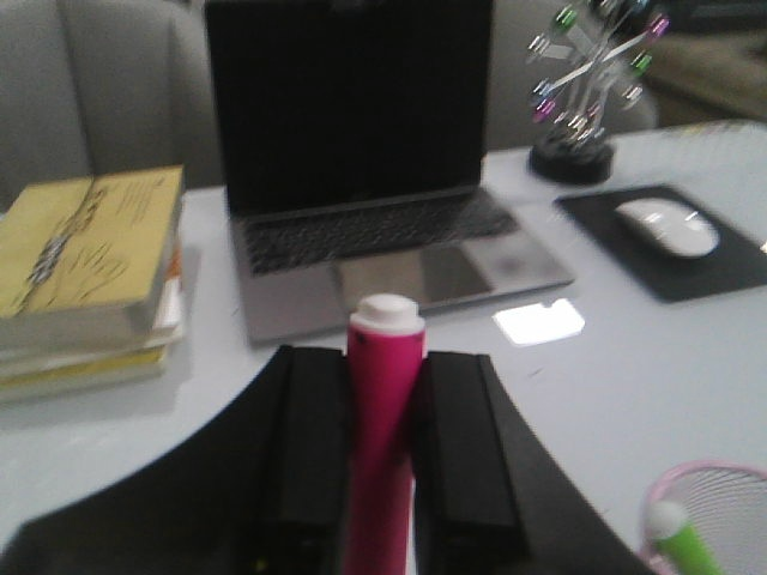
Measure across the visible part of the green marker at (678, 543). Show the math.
Actual span ≈ 1.6 cm
Edge pixels: (663, 553), (697, 533)
Span in the image = √((697 - 663)² + (553 - 533)²) = 39 px
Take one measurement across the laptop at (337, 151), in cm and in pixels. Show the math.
Actual span ≈ 29.4 cm
Edge pixels: (226, 174), (483, 122)
Span in the image = √((483 - 226)² + (174 - 122)²) = 262 px
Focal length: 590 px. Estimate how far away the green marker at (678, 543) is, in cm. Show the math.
Depth = focal length · actual span / span in the image = 590 · 1.6 / 39 = 24.2 cm
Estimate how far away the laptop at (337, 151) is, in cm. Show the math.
Depth = focal length · actual span / span in the image = 590 · 29.4 / 262 = 66.2 cm
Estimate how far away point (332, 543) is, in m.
0.072
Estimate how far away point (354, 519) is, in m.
0.114
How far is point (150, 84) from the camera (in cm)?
87.5
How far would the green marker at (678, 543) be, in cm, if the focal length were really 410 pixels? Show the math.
Depth = focal length · actual span / span in the image = 410 · 1.6 / 39 = 16.8 cm
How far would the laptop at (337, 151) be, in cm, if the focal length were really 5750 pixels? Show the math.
Depth = focal length · actual span / span in the image = 5750 · 29.4 / 262 = 645.2 cm
